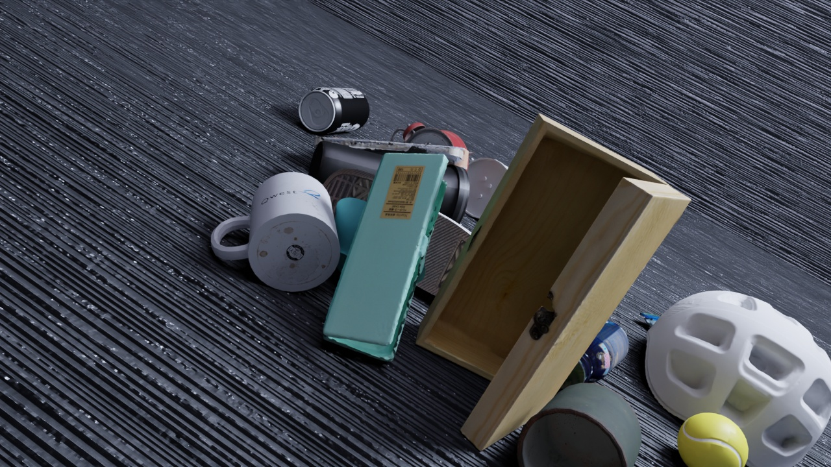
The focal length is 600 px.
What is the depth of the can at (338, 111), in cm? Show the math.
Endpoints: (297, 111), (369, 111)
Actual span ≈ 13.1 cm
Apparent span = 369 - 297 = 72 px
Depth = focal length × actual span / apparent span = 600 × 13.1 / 72 = 109.2 cm
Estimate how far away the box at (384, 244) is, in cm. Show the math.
Endpoints: (422, 153), (356, 351)
Actual span ≈ 18.5 cm
Apparent span = √((422 - 356)² + (351 - 153)²) = 209 px
Depth = focal length × actual span / apparent span = 600 × 18.5 / 209 = 53.1 cm
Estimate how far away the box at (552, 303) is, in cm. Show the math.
Endpoints: (642, 167), (463, 435)
Actual span ≈ 28.8 cm
Apparent span = √((642 - 463)² + (435 - 167)²) = 322 px
Depth = focal length × actual span / apparent span = 600 × 28.8 / 322 = 53.7 cm
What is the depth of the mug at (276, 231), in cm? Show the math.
Endpoints: (210, 237), (338, 237)
Actual span ≈ 12.5 cm
Apparent span = 338 - 210 = 128 px
Depth = focal length × actual span / apparent span = 600 × 12.5 / 128 = 58.6 cm
